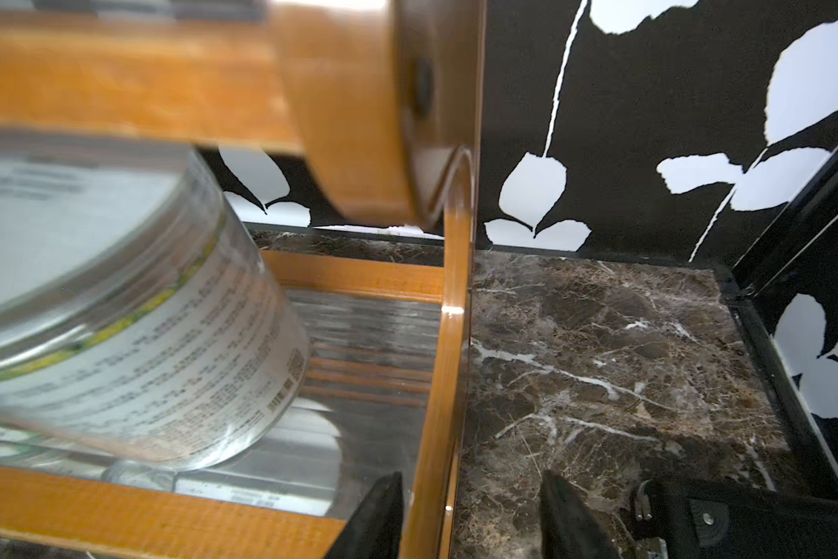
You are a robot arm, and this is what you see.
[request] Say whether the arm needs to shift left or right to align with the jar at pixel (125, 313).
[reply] Left.
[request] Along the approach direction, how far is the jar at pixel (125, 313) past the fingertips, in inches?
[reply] About 0.3in.
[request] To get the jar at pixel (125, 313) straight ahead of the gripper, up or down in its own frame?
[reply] Up.
